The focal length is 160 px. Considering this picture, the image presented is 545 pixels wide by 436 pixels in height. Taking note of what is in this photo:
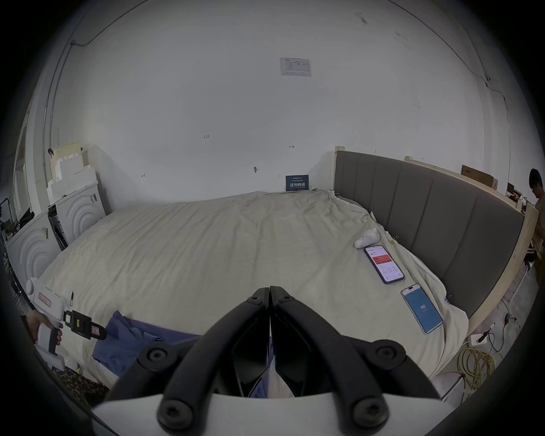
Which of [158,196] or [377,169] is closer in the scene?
[377,169]

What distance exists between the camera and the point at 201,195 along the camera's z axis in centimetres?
118.5

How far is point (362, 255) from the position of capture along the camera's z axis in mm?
472

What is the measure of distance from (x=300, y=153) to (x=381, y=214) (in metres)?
0.75

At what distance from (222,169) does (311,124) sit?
736 millimetres

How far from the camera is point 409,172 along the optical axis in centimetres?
41.2

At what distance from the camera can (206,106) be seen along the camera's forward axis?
2.978 feet

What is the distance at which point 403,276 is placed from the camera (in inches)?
13.96

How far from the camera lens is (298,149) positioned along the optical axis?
43.32 inches

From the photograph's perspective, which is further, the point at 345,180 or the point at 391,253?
the point at 345,180

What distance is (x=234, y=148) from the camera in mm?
1067

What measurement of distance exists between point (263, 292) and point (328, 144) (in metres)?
1.24

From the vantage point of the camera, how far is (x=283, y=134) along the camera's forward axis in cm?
104.9

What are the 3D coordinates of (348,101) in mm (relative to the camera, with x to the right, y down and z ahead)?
(580, -902, 941)

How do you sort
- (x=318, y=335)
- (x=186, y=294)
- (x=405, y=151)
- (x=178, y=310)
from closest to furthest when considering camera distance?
(x=318, y=335), (x=178, y=310), (x=186, y=294), (x=405, y=151)

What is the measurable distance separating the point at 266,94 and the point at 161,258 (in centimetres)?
115.9

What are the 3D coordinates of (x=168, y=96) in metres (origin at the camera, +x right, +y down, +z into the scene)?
(-0.796, -0.932, 0.818)

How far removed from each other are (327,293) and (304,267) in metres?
0.11

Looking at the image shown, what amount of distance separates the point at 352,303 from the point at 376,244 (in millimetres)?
278

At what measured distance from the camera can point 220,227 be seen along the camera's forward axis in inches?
27.48

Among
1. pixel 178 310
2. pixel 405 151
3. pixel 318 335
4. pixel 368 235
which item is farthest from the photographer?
pixel 405 151

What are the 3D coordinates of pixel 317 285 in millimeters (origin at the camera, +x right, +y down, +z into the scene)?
(119, 177, 395)

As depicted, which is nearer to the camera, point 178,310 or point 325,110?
point 178,310
